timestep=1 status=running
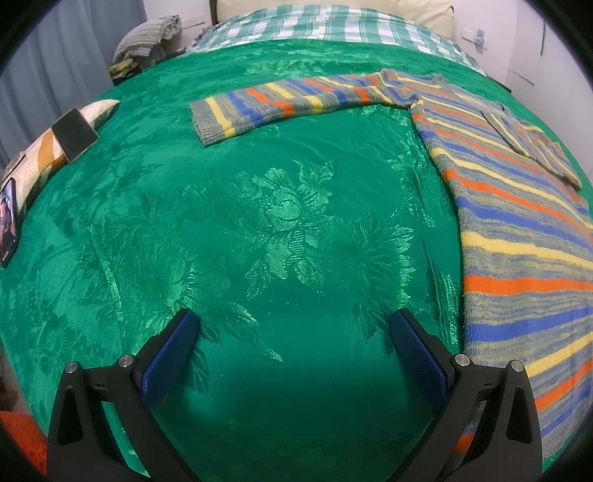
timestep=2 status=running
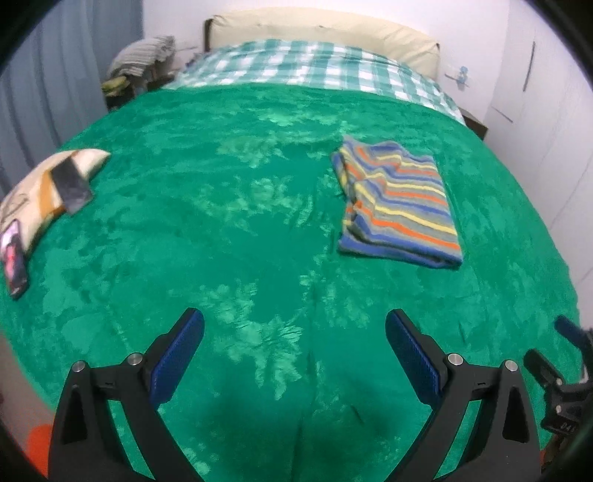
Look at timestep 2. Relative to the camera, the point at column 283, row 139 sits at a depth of 42.6 cm.
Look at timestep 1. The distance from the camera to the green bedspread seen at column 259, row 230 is 12.3 cm.
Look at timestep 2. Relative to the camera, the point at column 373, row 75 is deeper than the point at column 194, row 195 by 62.1 cm.
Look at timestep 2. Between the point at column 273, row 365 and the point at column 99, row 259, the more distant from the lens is the point at column 99, row 259.
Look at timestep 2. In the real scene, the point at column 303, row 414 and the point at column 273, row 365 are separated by 5.5 cm, point to point.
